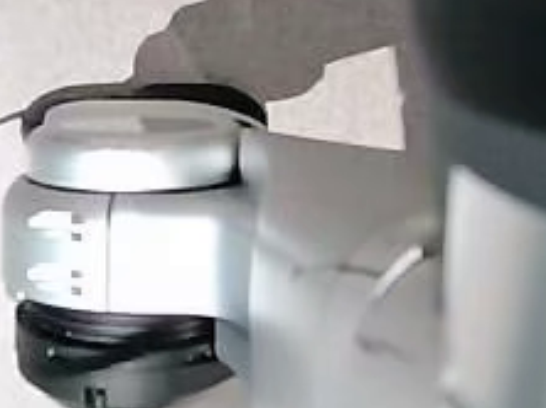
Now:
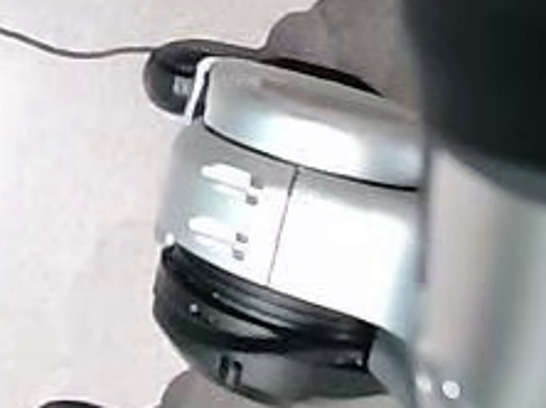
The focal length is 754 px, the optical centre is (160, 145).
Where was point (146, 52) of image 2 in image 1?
[16, 118]
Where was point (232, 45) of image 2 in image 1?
[100, 84]
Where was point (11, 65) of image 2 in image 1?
out of view
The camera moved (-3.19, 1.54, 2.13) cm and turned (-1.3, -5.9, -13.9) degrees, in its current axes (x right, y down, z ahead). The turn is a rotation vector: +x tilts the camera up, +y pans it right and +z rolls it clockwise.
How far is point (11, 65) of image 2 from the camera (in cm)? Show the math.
Match in image 1: out of view, so can't triangulate
Depth ≈ 59.7 cm
